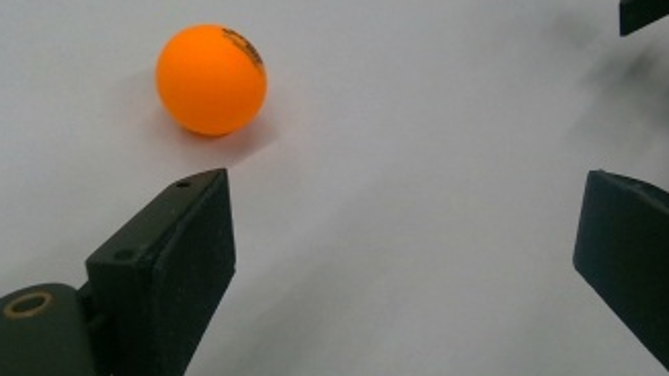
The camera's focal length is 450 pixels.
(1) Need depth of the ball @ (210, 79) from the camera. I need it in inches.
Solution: 6.1
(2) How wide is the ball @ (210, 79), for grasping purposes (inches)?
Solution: 1.5
